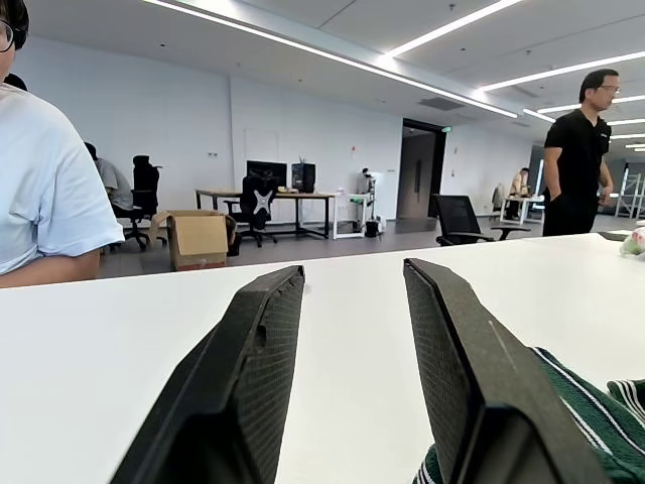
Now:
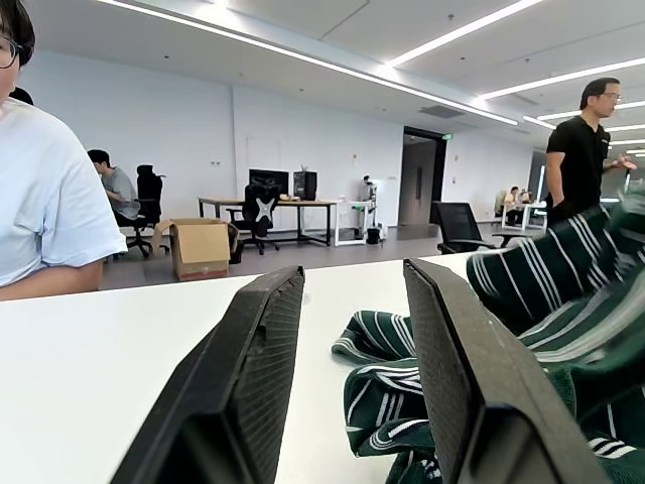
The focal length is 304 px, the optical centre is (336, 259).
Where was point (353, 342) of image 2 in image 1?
moved
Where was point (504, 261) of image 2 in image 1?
moved
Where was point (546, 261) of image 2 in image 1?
moved
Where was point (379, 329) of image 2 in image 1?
moved
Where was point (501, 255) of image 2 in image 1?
moved
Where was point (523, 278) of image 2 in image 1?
moved
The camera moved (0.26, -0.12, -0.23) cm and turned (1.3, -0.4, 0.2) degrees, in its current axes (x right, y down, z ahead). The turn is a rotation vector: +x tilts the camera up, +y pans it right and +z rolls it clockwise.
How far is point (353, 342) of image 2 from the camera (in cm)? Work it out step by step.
Match in image 1: it moved, so can't triangulate
Depth ≈ 33.4 cm
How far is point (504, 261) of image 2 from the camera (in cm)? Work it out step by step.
Match in image 1: it moved, so can't triangulate
Depth ≈ 18.9 cm
